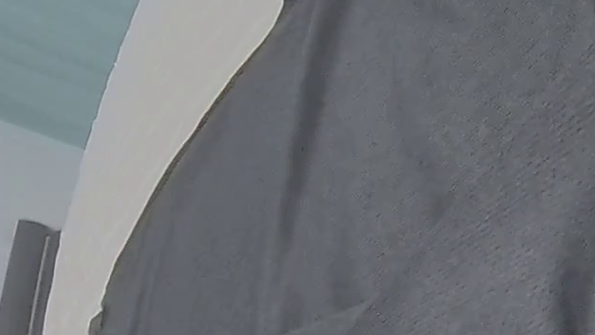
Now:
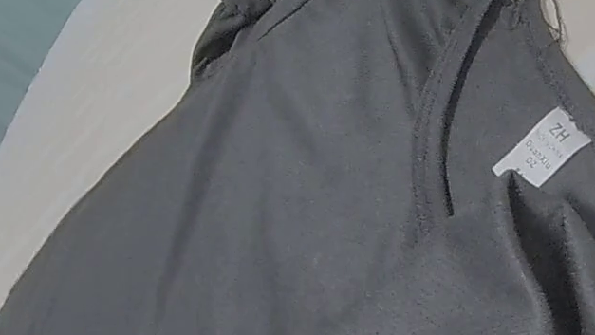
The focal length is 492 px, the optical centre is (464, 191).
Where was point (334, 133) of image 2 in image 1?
out of view
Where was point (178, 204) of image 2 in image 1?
[292, 121]
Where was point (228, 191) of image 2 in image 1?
[350, 90]
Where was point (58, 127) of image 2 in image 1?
[145, 103]
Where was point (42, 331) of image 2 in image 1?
[154, 294]
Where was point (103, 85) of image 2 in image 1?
[186, 49]
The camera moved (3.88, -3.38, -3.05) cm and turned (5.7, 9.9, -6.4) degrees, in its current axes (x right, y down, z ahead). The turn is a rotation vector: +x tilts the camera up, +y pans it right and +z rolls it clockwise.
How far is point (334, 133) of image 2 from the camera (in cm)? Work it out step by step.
Same point in image 1: out of view, so can't triangulate
Depth by eye ≈ 22.4 cm
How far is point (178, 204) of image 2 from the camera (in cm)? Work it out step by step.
Same point in image 1: (292, 121)
Lens distortion: too large to triangulate
Depth by eye ≈ 27.4 cm
